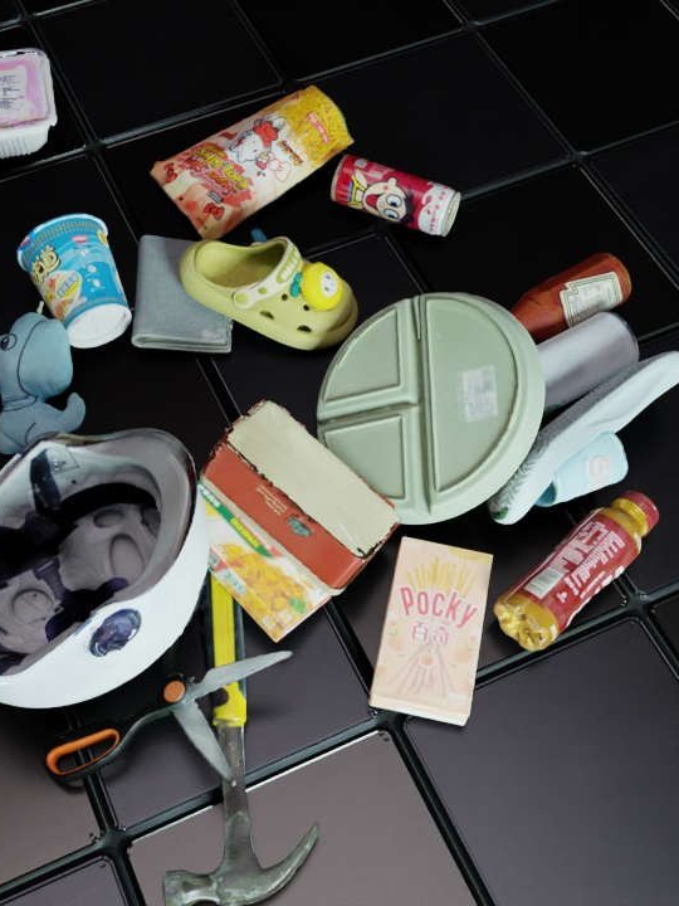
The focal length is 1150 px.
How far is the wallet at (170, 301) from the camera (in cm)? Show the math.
Edges: (181, 239), (181, 351)
Actual size ≈ 11.6 cm
Size in pixels = 351 - 239 = 112 px
Distance from the camera = focal length * actual size / size in pixels = 1150 * 11.6 / 112 = 119.1 cm
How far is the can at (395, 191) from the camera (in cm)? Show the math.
Edges: (333, 175), (456, 215)
Actual size ≈ 14.1 cm
Size in pixels = sqrt((456 - 333)^2 + (215 - 175)^2) = 129 px
Distance from the camera = focal length * actual size / size in pixels = 1150 * 14.1 / 129 = 125.7 cm
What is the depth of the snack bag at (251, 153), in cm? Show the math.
Edges: (178, 208), (335, 103)
Actual size ≈ 21.1 cm
Size in pixels = sqrt((335 - 178)^2 + (208 - 103)^2) = 189 px
Distance from the camera = focal length * actual size / size in pixels = 1150 * 21.1 / 189 = 128.4 cm
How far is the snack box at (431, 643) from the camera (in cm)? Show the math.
Edges: (451, 546), (416, 717)
Actual size ≈ 15.3 cm
Size in pixels = sqrt((451 - 416)^2 + (717 - 546)^2) = 175 px
Distance from the camera = focal length * actual size / size in pixels = 1150 * 15.3 / 175 = 100.5 cm
